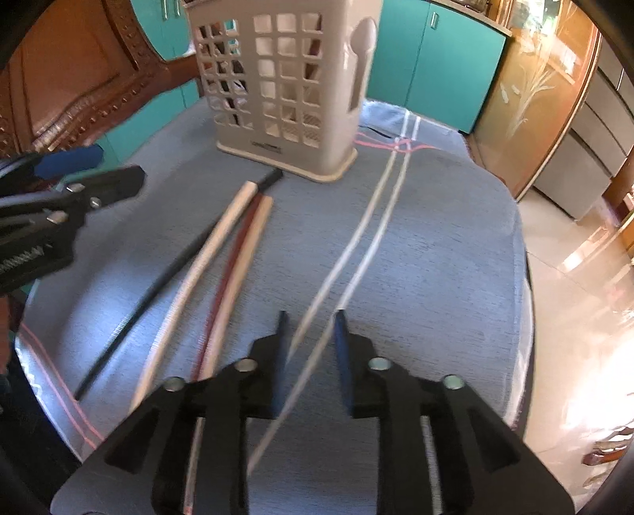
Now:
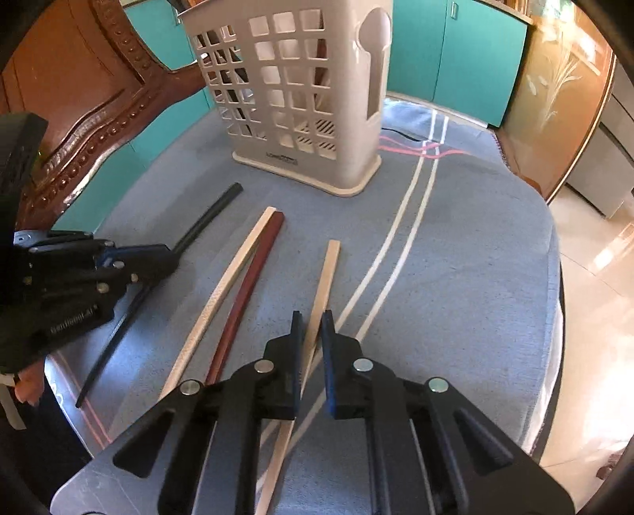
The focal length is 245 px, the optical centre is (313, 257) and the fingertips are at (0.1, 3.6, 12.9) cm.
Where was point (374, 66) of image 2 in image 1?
[359, 66]
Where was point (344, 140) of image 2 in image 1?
[328, 130]
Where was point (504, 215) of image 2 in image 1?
[471, 202]
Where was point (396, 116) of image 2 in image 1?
[372, 115]
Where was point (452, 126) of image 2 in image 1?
[423, 125]
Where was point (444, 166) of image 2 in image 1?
[415, 158]
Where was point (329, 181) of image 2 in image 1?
[309, 168]
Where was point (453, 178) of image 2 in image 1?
[423, 168]
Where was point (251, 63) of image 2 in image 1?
[249, 56]
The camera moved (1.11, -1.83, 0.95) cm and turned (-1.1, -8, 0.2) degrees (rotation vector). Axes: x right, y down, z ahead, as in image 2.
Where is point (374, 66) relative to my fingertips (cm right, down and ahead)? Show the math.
Match in image 1: (359, 66)
Lens distortion: too large to triangulate
Depth ≈ 11.7 cm
Right of the camera ≈ 3.9 cm
Down from the camera ≈ -12.1 cm
Offset = (right, down, depth) − fingertips = (3.9, -12.1, 11.7) − (0.1, 3.6, 12.9) = (3.8, -15.7, -1.2) cm
Is that point where the fingertips would close? no
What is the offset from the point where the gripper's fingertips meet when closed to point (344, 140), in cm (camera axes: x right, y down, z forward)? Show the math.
Match in image 1: (328, 130)
Lens distortion: too large to triangulate
Depth ≈ 13.6 cm
Right of the camera ≈ 1.9 cm
Down from the camera ≈ -7.1 cm
Offset = (right, down, depth) − fingertips = (1.9, -7.1, 13.6) − (0.1, 3.6, 12.9) = (1.8, -10.7, 0.7) cm
Is that point where the fingertips would close? no
